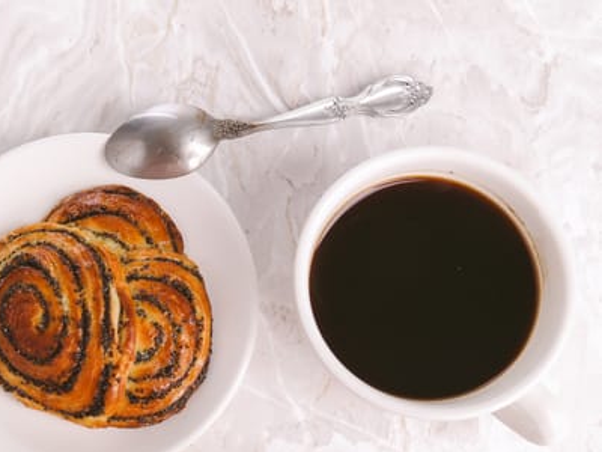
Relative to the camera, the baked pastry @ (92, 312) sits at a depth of 52.6 cm.
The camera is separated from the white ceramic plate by 55.8 cm.
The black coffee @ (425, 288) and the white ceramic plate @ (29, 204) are 17.1 cm apart.
